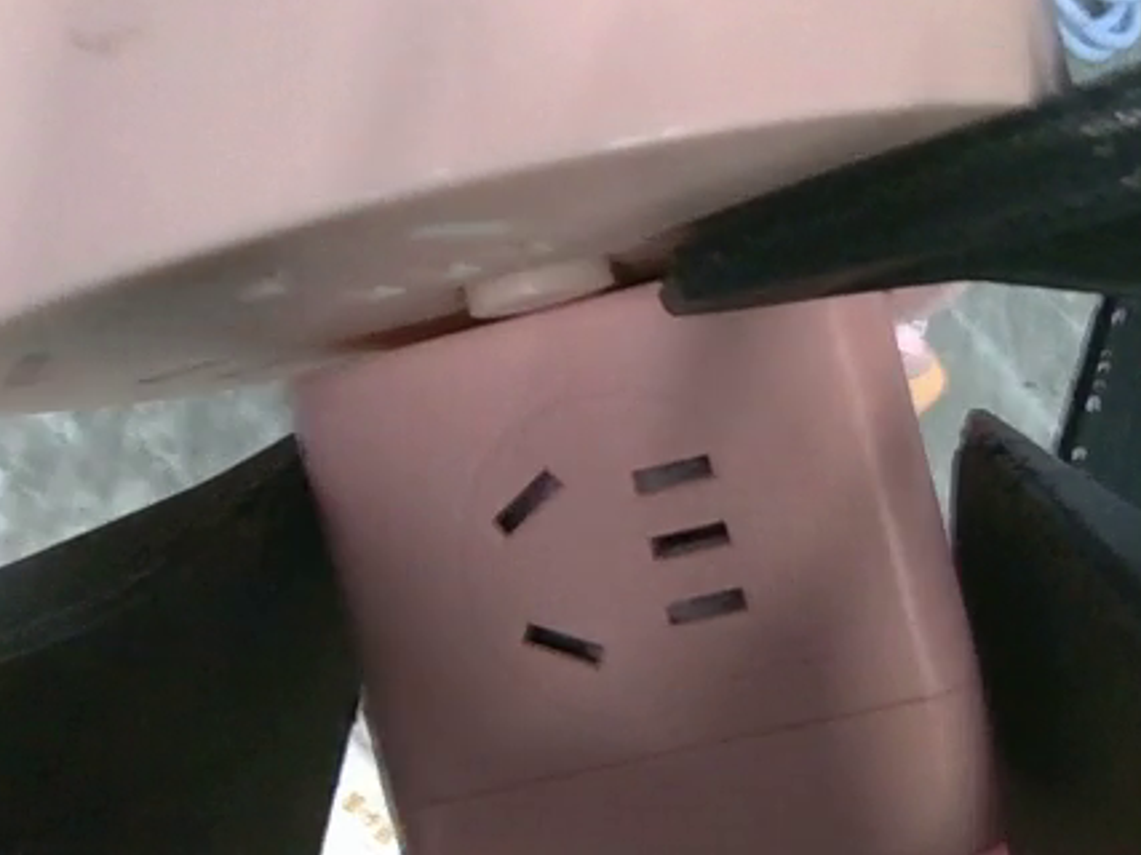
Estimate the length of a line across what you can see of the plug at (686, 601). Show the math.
Real size ≈ 5.5 cm
Edge pixels: (367, 680), (944, 539)
Size in the image = √((944 - 367)² + (680 - 539)²) = 594 px
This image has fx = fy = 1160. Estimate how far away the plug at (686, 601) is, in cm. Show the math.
Depth = focal length · real size / size in the image = 1160 · 5.5 / 594 = 10.7 cm
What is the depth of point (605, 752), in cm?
10.5
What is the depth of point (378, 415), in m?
0.106
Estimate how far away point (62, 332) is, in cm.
7.1
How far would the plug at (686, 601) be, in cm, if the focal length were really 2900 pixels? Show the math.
Depth = focal length · real size / size in the image = 2900 · 5.5 / 594 = 26.9 cm
